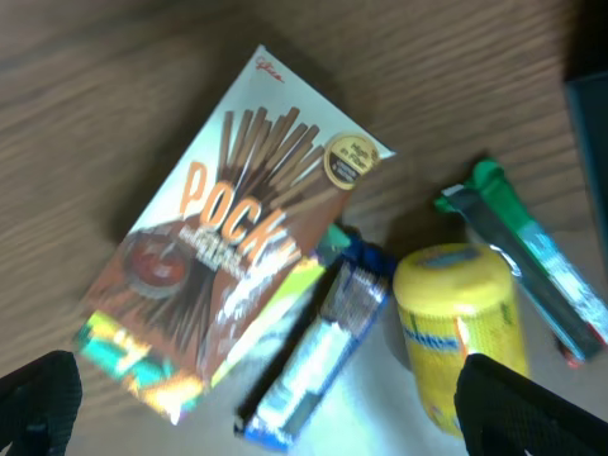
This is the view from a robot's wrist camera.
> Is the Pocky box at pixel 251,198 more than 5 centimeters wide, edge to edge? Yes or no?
Yes
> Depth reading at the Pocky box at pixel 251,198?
~18.3 centimeters
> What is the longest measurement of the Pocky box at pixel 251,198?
~14.3 centimeters
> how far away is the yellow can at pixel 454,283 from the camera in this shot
~19.2 centimeters
